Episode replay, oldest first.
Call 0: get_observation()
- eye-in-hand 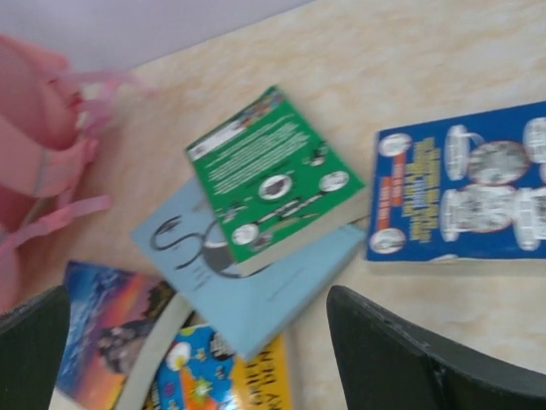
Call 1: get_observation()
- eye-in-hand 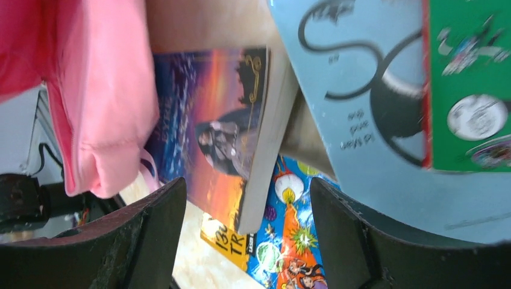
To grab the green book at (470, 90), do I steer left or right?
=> right
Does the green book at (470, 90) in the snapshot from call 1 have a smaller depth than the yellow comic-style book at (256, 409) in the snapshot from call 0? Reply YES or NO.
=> YES
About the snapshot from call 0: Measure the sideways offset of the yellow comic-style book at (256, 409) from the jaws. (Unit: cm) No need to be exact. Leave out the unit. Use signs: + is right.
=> 4
